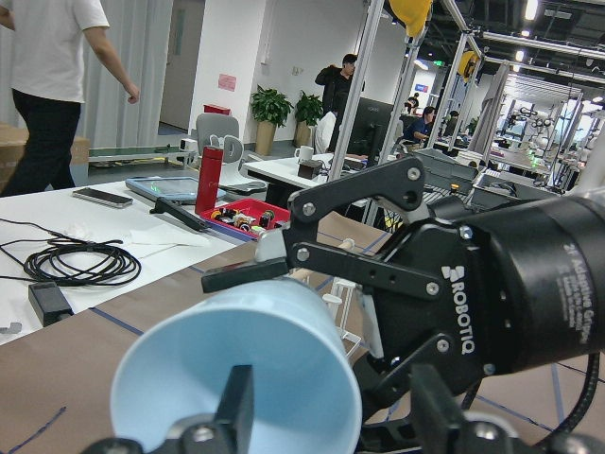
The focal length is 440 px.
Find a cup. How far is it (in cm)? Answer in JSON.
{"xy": [271, 325], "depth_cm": 19.2}
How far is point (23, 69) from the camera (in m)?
1.876
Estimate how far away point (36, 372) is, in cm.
53.5
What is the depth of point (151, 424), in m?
0.166
